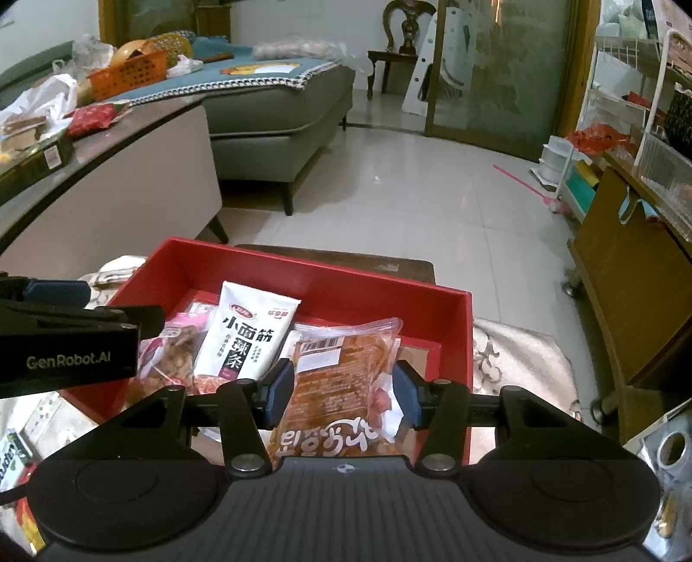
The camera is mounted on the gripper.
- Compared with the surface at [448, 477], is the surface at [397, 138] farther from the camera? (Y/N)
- Y.
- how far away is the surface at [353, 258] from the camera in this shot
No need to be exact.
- 417 mm.
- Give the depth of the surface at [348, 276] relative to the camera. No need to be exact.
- 258 mm.
